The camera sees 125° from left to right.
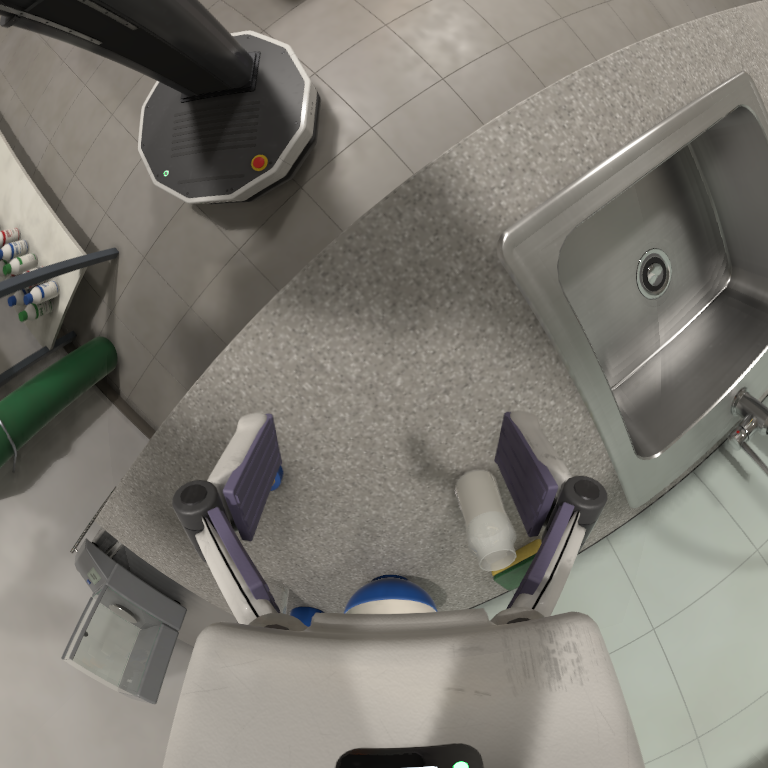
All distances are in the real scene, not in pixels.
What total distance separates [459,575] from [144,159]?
4.364ft

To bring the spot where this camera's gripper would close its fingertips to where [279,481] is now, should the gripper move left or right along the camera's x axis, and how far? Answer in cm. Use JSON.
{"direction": "left", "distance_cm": 12.6}

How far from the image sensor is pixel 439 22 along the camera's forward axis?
749 mm

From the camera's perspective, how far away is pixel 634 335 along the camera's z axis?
0.510 meters

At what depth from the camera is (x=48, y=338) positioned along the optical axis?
103.3 cm

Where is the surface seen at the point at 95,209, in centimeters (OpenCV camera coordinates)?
(-120.4, -72.8, 99.4)

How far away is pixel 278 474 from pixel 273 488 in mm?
25

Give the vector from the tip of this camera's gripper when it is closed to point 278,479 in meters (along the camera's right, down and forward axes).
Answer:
(-0.127, 0.090, 0.260)

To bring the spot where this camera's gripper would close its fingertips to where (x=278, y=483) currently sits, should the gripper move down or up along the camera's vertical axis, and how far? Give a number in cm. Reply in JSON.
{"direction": "down", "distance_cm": 9.6}

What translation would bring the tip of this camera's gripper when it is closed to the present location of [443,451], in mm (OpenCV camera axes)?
(66, 55, 262)

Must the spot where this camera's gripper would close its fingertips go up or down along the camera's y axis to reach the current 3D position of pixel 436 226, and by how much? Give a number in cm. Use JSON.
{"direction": "up", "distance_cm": 16.2}

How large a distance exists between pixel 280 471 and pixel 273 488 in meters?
0.025

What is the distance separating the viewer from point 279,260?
3.781ft

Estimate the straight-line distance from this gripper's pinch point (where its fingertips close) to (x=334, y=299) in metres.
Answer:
0.214

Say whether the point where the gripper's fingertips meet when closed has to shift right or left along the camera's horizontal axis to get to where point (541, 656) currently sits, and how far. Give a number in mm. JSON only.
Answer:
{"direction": "right", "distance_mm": 22}

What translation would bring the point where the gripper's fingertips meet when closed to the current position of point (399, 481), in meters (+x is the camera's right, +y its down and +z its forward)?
(0.017, 0.095, 0.282)

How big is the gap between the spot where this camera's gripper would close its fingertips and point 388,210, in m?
0.227

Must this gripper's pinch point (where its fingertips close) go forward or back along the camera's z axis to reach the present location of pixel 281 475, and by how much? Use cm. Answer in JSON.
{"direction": "forward", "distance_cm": 26.5}

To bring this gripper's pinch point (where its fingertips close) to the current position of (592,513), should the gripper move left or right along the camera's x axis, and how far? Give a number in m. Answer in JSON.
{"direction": "right", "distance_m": 0.057}

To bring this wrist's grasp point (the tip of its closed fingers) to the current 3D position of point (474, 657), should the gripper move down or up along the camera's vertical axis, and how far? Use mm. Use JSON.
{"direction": "down", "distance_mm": 19}
